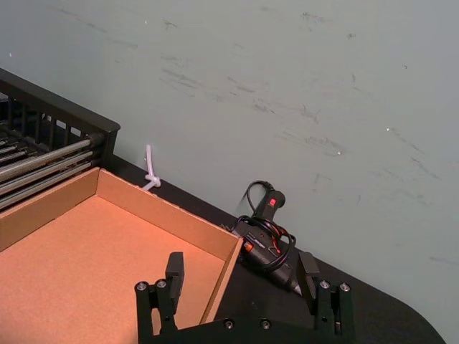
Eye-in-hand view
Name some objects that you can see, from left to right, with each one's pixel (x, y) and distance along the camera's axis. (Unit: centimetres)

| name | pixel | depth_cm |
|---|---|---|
| black metal roller rack | [46, 138] | 40.1 |
| cardboard box | [73, 254] | 27.5 |
| white zip tie | [155, 181] | 41.8 |
| black heat gun | [267, 246] | 34.0 |

